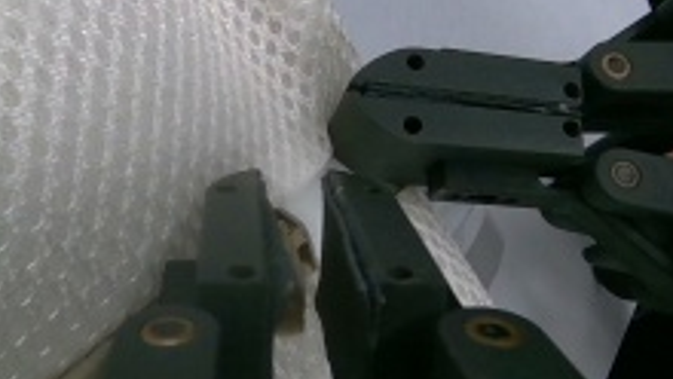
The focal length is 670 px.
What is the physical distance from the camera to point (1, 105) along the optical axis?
0.265 feet

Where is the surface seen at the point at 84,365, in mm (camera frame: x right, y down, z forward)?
(-31, 22, 78)

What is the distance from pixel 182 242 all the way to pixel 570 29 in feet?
0.67

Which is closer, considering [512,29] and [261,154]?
[261,154]

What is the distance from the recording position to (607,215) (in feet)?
0.40

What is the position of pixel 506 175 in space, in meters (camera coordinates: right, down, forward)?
(0.029, -0.002, 0.124)

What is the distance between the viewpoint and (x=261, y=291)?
0.237ft

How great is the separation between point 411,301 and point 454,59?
58 millimetres

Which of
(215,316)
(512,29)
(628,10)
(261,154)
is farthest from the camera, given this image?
(628,10)

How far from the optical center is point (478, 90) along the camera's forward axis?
0.389ft

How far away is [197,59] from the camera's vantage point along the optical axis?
0.346 ft

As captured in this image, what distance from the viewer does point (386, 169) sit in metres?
0.11

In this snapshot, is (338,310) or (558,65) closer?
(338,310)

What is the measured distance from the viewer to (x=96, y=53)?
92 mm

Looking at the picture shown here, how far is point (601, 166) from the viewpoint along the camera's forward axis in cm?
11.9

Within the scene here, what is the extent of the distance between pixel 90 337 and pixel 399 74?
0.221 feet

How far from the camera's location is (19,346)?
7.2cm

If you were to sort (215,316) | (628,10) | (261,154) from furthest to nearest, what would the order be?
1. (628,10)
2. (261,154)
3. (215,316)

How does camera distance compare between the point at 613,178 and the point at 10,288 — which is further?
the point at 613,178

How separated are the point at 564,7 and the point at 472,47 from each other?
72 mm

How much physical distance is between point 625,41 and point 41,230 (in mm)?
107

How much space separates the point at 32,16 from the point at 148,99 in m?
0.02

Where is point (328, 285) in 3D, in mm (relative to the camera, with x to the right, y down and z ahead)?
(-1, 13, 92)
